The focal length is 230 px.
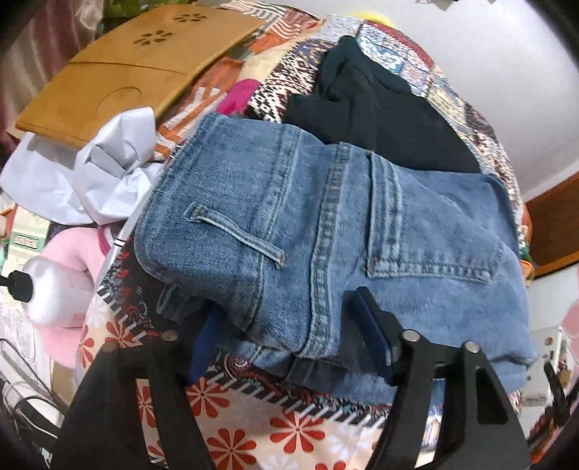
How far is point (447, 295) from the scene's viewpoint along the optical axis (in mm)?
114

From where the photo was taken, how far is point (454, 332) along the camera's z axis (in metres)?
0.107

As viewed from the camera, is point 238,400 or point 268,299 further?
point 238,400

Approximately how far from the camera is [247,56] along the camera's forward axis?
16.55 inches

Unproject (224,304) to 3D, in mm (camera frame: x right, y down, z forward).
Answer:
(-29, 31, 95)

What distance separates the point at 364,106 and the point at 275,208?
200mm

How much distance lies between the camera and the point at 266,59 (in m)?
0.254

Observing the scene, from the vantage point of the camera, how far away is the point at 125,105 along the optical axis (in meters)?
0.195

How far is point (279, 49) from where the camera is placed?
0.306 m

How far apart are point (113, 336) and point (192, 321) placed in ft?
0.361

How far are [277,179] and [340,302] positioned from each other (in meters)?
0.072

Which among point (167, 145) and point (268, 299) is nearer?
point (268, 299)

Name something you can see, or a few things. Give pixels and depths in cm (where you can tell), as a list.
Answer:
- tan board [118, 71]
- dark garment [382, 118]: 23.1 cm

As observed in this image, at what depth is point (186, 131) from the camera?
264mm

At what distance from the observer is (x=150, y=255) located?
9.6cm

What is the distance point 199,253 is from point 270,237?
0.035 m

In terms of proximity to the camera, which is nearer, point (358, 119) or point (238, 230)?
point (238, 230)

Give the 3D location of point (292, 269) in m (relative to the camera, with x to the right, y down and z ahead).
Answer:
(0.002, 0.016, 0.104)
